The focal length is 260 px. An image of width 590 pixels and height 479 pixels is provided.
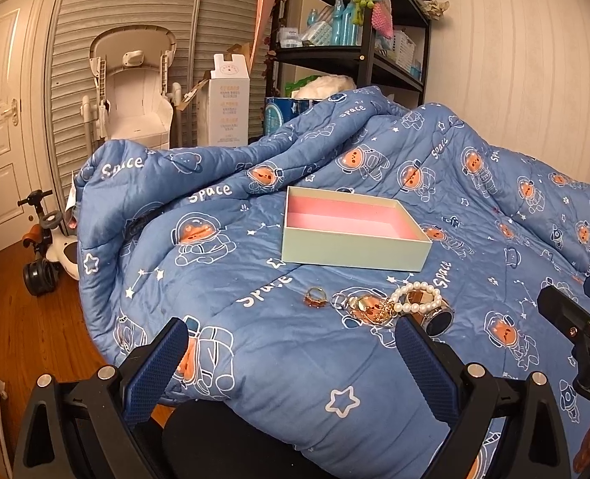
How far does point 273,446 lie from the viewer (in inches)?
6.71

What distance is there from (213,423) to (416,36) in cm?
184.1

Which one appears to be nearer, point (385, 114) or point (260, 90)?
point (385, 114)

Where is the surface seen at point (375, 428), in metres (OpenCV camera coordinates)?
(0.061, 0.141, 0.149)

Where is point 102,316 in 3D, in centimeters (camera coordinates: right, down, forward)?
(-26.7, 10.5, 27.6)

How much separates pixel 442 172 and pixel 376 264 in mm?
379

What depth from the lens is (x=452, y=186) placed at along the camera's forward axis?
545 millimetres

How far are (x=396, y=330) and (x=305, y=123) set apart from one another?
60.3 cm

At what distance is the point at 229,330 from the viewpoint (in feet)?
0.71

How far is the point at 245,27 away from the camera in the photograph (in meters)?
1.34

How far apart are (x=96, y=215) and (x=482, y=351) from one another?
0.51 metres

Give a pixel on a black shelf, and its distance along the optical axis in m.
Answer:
(367, 43), 0.669 m

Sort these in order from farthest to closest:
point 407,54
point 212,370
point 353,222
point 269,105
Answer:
1. point 407,54
2. point 269,105
3. point 353,222
4. point 212,370

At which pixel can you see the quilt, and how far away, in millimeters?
(293, 372), 188 millimeters

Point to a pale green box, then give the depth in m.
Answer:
(351, 250), 0.318 m

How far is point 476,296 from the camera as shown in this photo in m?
0.29

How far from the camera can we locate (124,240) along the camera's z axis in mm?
335

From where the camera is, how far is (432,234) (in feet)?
1.46

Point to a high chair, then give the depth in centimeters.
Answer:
(133,94), 100.9 centimeters

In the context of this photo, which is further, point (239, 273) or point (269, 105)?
point (269, 105)

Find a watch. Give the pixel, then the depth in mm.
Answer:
(438, 319), 234 mm

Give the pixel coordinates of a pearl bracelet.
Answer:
(414,295)

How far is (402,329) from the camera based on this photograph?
4.03 inches
